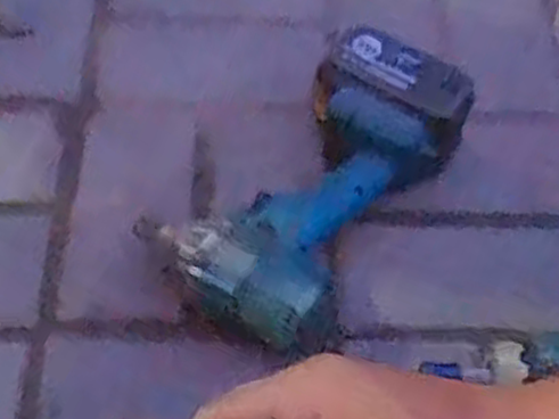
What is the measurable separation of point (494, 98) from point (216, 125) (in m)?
0.230

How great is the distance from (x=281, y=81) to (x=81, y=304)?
24.5cm

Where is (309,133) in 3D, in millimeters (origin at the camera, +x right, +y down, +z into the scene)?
(23, -58, 668)

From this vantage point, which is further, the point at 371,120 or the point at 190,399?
the point at 371,120

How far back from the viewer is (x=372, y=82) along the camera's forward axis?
62.1 cm

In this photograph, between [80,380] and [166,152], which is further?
[166,152]

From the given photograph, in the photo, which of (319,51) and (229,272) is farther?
(319,51)

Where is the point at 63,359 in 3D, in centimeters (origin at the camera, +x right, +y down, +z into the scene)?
(-14.4, 10.0, 56.5)

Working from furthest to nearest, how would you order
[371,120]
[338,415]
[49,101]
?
[49,101] > [371,120] > [338,415]

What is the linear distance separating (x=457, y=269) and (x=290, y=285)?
13.5cm

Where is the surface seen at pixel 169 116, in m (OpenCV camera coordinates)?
(-0.088, -0.073, 0.688)

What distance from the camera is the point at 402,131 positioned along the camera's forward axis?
621 millimetres

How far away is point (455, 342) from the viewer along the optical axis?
578mm

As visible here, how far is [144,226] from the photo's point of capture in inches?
23.79

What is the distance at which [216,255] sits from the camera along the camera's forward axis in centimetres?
54.6

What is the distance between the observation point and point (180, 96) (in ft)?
2.279

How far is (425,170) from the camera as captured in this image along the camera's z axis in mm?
630

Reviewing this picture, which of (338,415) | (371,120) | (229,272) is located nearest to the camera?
(338,415)

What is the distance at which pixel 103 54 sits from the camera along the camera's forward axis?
2.303 feet

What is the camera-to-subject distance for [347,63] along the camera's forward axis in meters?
0.625

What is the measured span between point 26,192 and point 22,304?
0.090 meters

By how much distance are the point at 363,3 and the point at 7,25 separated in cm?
30.2

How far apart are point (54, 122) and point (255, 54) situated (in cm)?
17.5
